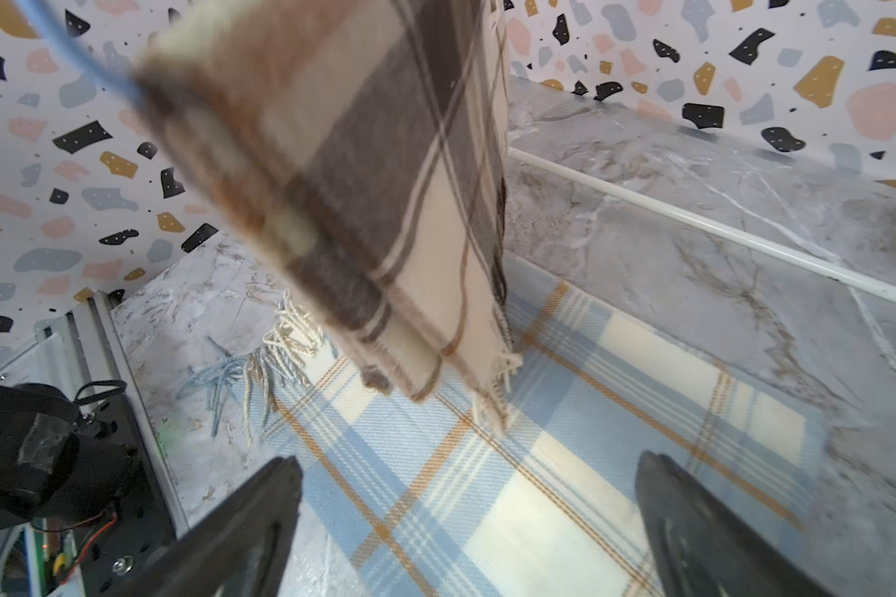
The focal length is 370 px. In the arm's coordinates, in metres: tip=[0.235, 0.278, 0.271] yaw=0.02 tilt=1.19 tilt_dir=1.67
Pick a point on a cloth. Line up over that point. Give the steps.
Cloth: at (452, 510)
Where the gripper would land: (536, 562)
Offset right in the picture ≈ -0.064 m
Offset up in the picture ≈ 0.032 m
Picture right, in the arm's axes = (cos(yaw), sin(yaw)) = (cos(0.02), sin(0.02)) = (1.000, 0.020)
Picture up, in the arm's axes = (-sin(yaw), cos(yaw)) = (-0.020, 1.000)
Move = offset right × picture right + offset up × picture up = -0.064 × (1.000, 0.020) + 0.032 × (-0.020, 1.000) = (-0.065, 0.031) m
Target = tip + move = (0.235, 0.278) + (-0.065, 0.031) = (0.170, 0.309) m
Distance to move = √((-0.065)² + 0.031²) = 0.072 m
Lined up before moving (within 0.02 m)? 0.072 ≥ 0.02, so no
